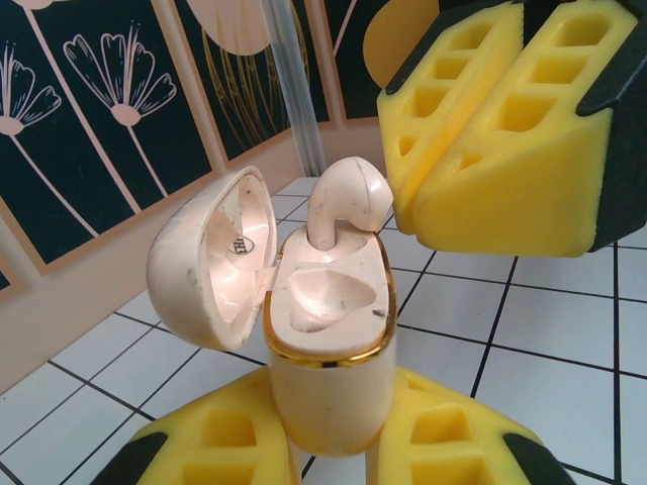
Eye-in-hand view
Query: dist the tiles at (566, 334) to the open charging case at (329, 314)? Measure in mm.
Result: 386 mm.
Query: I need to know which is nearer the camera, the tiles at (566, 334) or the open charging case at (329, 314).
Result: The open charging case.
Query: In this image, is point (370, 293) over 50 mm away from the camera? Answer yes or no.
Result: Yes.
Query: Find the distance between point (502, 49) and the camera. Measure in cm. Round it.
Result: 10 cm.
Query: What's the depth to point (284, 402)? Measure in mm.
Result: 65 mm.
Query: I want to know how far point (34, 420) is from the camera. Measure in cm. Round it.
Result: 43 cm.
